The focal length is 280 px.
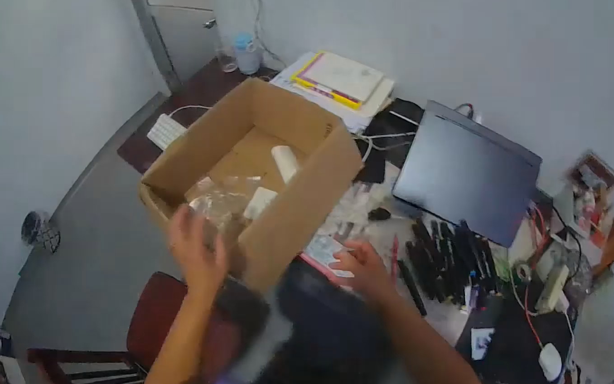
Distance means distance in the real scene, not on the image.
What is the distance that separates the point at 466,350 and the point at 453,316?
100 mm

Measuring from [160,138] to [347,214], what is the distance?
0.689 m

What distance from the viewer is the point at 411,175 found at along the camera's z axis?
63.8 centimetres

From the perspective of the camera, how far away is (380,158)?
739 mm

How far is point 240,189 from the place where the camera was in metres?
0.704

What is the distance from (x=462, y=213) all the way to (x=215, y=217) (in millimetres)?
592

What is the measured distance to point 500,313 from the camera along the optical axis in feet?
1.718

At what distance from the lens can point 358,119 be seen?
732mm

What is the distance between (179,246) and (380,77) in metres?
0.698

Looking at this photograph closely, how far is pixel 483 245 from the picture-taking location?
57.9 centimetres

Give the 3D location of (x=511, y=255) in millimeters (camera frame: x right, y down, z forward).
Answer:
(537, 168, 577)

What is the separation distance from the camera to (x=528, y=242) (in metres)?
0.601

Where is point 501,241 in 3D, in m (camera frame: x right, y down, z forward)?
(0.492, 0.125, 0.577)

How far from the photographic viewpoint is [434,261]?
0.586 metres

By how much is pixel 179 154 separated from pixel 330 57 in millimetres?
545

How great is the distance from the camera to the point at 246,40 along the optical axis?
2.842ft

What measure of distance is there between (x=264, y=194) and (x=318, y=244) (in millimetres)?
170

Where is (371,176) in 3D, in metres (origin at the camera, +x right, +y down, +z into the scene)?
(0.166, -0.041, 0.711)
